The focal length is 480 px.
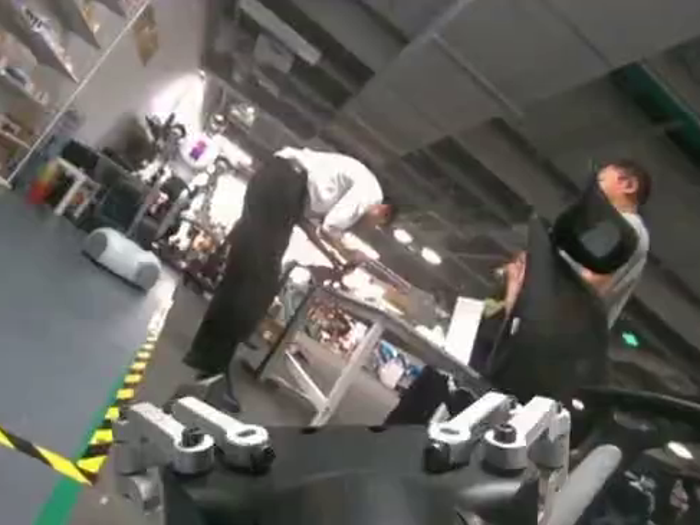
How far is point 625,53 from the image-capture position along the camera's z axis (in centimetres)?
289.6

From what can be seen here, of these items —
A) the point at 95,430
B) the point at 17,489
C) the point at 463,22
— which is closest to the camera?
the point at 17,489

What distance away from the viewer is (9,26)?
270.1 cm

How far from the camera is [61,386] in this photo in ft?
4.33

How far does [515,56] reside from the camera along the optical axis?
344.6 centimetres

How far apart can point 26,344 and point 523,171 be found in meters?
4.63

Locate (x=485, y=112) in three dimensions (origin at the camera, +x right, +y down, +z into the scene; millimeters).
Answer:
(1159, -1293, 4236)

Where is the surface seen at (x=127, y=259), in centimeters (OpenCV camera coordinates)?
(-170.1, -2.3, 349.9)

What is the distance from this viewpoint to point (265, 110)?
7.49 meters

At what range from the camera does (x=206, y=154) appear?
354.9 centimetres

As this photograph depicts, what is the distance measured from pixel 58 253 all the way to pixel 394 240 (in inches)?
207.44

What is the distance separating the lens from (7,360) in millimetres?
1254

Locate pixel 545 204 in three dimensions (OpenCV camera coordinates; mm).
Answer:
(1979, -585, 5018)

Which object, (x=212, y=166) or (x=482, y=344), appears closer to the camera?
(x=482, y=344)

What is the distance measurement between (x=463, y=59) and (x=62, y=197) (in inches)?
162.12

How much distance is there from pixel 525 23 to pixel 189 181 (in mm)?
2586

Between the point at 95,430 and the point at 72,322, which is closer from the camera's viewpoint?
the point at 95,430

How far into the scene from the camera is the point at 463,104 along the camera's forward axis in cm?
434.2

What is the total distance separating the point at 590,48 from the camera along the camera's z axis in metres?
3.00

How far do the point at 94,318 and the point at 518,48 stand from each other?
3.16m

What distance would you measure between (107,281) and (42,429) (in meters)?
2.35

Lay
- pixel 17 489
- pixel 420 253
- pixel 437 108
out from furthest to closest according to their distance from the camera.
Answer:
pixel 420 253
pixel 437 108
pixel 17 489

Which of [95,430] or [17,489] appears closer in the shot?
[17,489]
